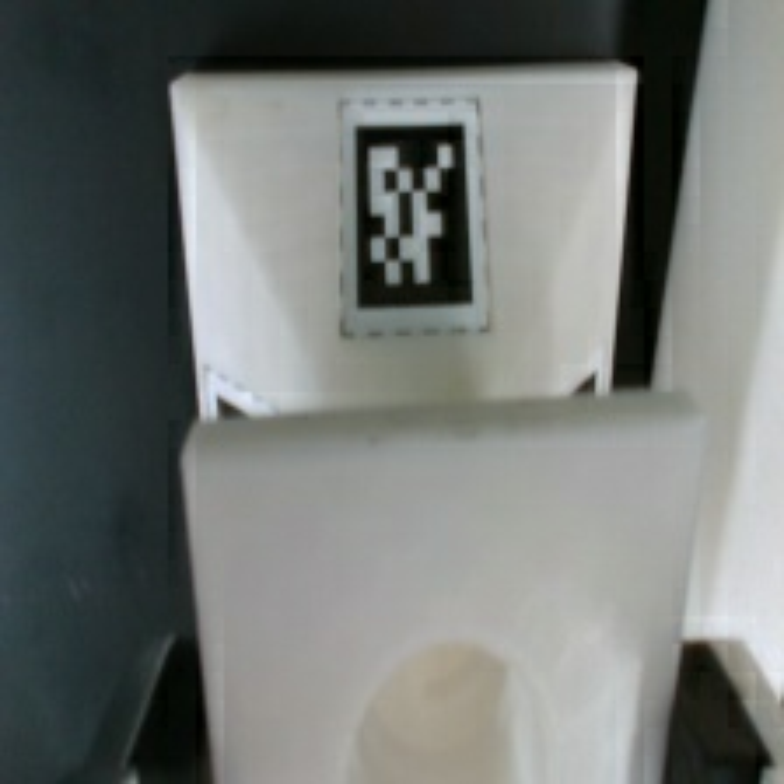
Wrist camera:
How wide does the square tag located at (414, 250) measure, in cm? I'd put it at 2.7 centimetres.
